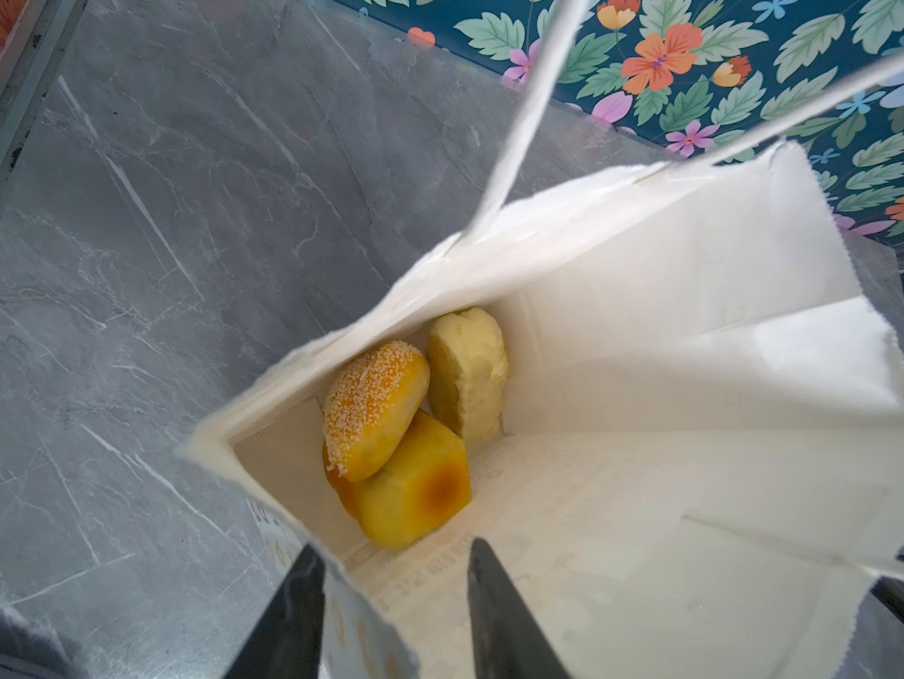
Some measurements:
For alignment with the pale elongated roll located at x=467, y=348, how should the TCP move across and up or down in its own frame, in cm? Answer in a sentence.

The gripper should go 4.9cm to the right and 5.2cm down.

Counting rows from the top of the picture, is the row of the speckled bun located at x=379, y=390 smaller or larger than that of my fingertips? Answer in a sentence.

The row number is smaller for the speckled bun located at x=379, y=390.

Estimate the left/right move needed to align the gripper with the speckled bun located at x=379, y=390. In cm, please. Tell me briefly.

Approximately 0.9cm to the left.

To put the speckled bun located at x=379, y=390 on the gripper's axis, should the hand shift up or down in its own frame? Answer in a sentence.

In the gripper's frame, pointing straight at the speckled bun located at x=379, y=390 requires the gripper to move down.

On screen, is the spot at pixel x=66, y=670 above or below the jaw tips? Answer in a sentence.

The spot at pixel x=66, y=670 appears below the jaw tips in the picture.

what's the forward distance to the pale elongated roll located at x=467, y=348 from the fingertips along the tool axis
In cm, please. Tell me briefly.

Around 18.3cm forward.

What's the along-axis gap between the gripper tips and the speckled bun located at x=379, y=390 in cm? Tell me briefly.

14.5cm.

